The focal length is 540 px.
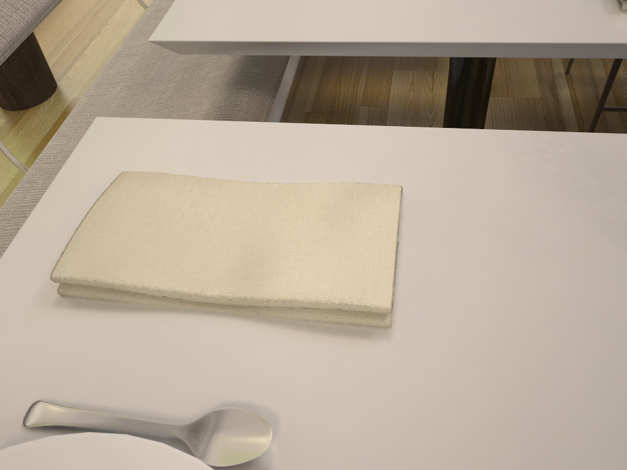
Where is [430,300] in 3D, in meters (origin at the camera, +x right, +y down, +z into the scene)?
(0.09, 0.07, 0.41)

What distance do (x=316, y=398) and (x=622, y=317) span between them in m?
0.23

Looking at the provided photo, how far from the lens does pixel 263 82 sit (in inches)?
42.7

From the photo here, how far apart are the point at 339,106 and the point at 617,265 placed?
1472 millimetres

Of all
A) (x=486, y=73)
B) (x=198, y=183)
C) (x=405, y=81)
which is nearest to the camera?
(x=198, y=183)

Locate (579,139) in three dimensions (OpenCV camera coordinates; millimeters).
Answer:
(254, -69, 518)

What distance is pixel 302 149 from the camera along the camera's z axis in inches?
21.5

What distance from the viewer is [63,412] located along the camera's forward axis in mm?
375

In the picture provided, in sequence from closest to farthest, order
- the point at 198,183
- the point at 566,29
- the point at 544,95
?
the point at 198,183 → the point at 566,29 → the point at 544,95

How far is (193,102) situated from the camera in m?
1.07

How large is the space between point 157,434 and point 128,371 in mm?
56

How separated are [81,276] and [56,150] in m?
0.77

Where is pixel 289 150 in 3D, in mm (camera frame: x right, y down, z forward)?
(-24, -63, 547)

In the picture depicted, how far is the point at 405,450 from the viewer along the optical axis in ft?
1.12

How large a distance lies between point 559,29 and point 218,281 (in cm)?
51

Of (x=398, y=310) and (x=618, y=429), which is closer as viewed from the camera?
(x=618, y=429)

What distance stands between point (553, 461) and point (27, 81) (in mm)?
2070

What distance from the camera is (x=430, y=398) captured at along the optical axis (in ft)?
1.20

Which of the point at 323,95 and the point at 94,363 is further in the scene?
the point at 323,95

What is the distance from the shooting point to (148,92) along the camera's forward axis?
1168mm

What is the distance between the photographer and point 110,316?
1.42 feet

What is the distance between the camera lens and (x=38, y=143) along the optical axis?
72.7 inches

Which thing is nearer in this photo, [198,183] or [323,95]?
[198,183]
